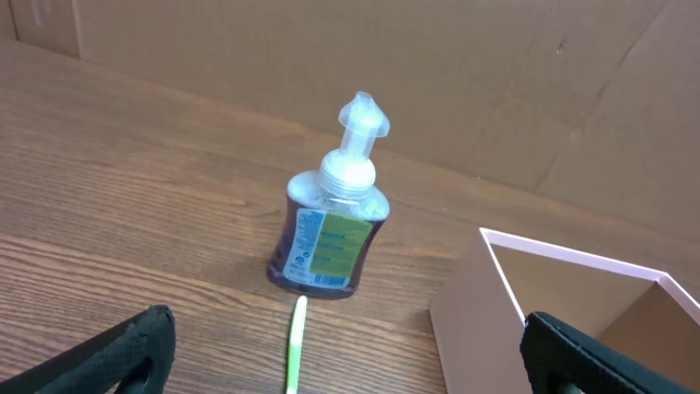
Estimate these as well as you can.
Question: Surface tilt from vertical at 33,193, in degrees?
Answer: 90°

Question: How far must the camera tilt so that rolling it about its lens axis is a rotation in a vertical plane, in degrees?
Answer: 32°

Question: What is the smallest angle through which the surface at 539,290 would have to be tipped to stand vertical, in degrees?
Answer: 1°

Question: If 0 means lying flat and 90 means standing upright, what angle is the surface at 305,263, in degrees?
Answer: 87°

